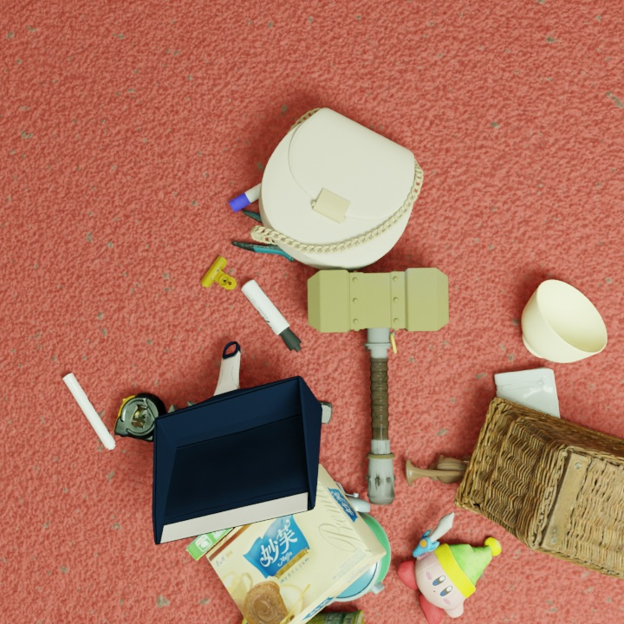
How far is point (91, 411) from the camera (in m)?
1.202
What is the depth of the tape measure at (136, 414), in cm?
118.9
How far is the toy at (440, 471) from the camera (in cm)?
112.2
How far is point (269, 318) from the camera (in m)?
1.163
